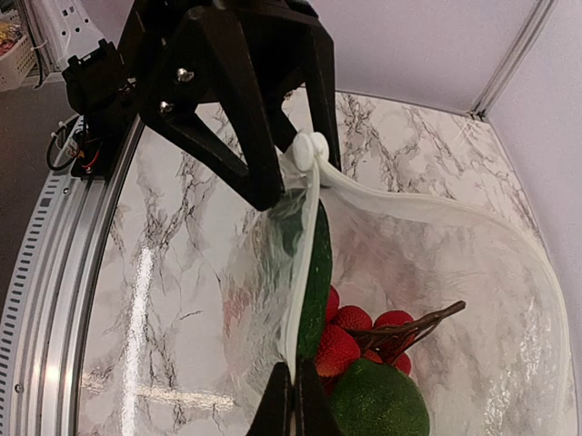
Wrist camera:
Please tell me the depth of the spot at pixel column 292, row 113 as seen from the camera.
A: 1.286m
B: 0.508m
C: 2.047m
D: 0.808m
B: 0.508m
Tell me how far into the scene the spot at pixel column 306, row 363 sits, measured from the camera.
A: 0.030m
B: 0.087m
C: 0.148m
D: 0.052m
B: 0.087m
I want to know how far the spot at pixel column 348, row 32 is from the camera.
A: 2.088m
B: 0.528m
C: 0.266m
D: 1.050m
B: 0.528m
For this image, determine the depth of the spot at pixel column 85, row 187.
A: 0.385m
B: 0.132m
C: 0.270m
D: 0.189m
A: 0.385m
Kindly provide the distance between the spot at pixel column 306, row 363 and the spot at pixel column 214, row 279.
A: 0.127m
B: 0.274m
B: 0.274m
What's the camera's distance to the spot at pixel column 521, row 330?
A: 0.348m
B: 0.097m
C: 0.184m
A: 0.348m
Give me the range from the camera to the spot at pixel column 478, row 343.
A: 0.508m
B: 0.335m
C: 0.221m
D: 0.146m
B: 0.335m
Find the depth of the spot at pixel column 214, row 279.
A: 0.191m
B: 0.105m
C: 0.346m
C: 0.346m
